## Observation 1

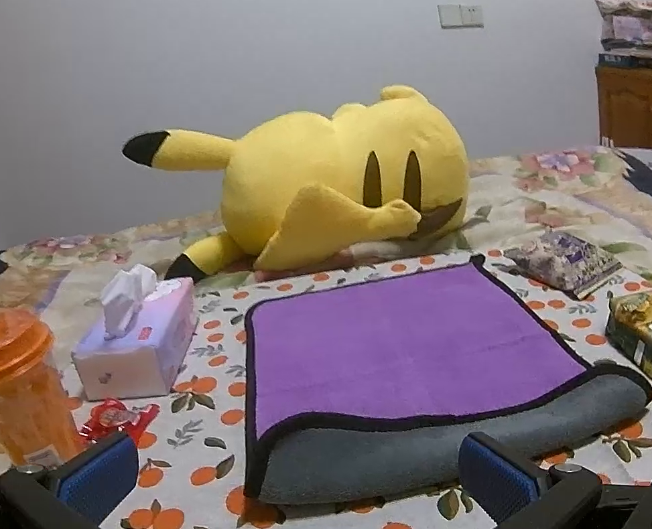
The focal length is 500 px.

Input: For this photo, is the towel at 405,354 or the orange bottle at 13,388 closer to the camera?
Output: The orange bottle is closer.
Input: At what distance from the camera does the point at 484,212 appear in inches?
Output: That's 32.6 inches.
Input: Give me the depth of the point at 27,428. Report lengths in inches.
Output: The camera is 11.5 inches from the point at 27,428.
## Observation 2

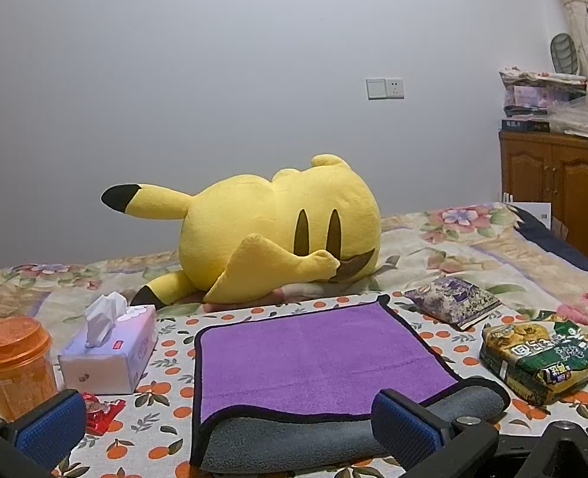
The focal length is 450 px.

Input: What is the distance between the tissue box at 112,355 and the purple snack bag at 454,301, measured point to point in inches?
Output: It comes to 18.7 inches.
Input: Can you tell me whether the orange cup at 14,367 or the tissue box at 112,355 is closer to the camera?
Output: The orange cup is in front.
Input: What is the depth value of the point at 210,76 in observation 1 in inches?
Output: 64.9 inches from the camera.
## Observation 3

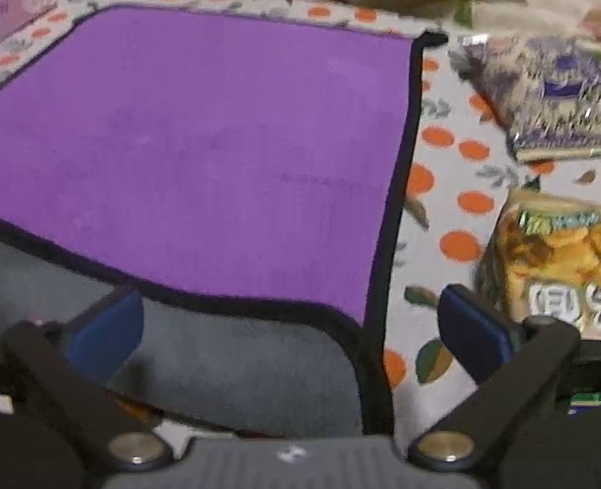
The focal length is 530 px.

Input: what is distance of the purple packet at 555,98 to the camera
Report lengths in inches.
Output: About 12.1 inches.
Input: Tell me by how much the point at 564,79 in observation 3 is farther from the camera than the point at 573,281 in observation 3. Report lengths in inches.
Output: by 5.1 inches
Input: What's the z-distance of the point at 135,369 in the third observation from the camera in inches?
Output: The point at 135,369 in the third observation sits about 7.4 inches away.
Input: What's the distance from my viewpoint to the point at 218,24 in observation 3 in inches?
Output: The point at 218,24 in observation 3 sits about 16.1 inches away.
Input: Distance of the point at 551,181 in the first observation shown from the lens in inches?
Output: That's 39.5 inches.
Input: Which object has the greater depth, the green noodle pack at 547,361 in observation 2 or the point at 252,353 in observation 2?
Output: The point at 252,353 in observation 2 is deeper.
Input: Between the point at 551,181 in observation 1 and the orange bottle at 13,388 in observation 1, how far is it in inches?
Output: It comes to 41.1 inches.
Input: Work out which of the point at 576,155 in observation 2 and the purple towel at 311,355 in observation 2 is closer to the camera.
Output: The purple towel at 311,355 in observation 2 is nearer.
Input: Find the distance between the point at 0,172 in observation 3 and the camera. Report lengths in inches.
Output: That's 10.7 inches.
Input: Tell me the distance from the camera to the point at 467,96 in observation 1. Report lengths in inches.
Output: It's about 69.9 inches away.
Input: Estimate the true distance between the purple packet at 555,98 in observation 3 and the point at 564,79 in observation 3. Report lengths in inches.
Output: Around 0.9 inches.
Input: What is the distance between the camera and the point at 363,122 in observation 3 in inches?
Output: It's roughly 12.5 inches from the lens.
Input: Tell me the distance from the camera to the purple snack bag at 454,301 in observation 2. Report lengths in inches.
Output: I'd estimate 24.5 inches.
